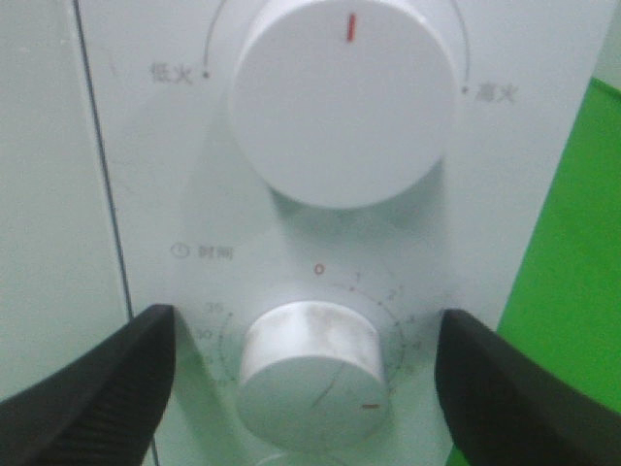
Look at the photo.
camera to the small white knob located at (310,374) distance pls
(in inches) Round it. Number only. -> 4
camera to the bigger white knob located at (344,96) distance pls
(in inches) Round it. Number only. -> 3
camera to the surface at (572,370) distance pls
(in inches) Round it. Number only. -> 11
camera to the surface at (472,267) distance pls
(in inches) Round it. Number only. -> 5
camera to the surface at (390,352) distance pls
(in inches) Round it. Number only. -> 5
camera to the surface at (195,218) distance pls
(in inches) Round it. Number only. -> 4
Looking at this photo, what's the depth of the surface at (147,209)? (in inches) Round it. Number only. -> 4
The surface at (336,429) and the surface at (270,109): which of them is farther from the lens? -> surface at (336,429)
